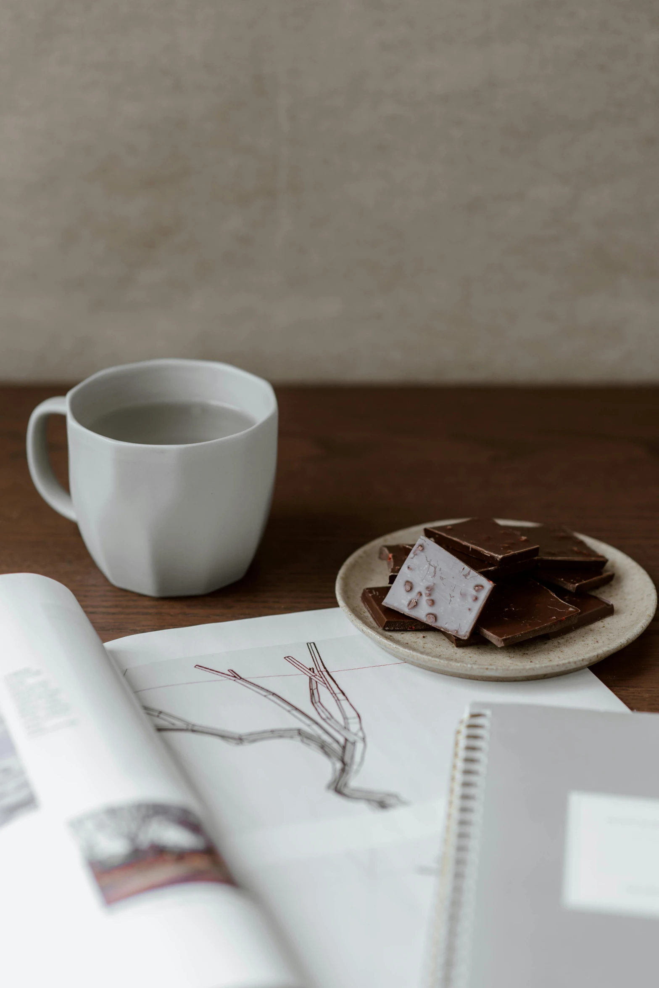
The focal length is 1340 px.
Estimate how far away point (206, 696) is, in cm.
52.3
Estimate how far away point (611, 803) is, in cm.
44.8
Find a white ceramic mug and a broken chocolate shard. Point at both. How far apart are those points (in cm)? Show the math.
White ceramic mug: at (164, 482), depth: about 55.5 cm
Broken chocolate shard: at (404, 621), depth: about 54.2 cm
Gap in the image plane: about 11.4 cm
Depth gap = 55.5 - 54.2 = 1.3 cm
Total distance = sqrt(gap in the image plane^2 + depth gap^2) = sqrt(11.4^2 + 1.3^2) = 11.5 cm
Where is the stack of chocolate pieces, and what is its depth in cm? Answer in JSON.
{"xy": [490, 583], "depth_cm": 53.0}
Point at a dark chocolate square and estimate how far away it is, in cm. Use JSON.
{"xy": [484, 541], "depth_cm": 56.2}
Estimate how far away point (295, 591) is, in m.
0.606
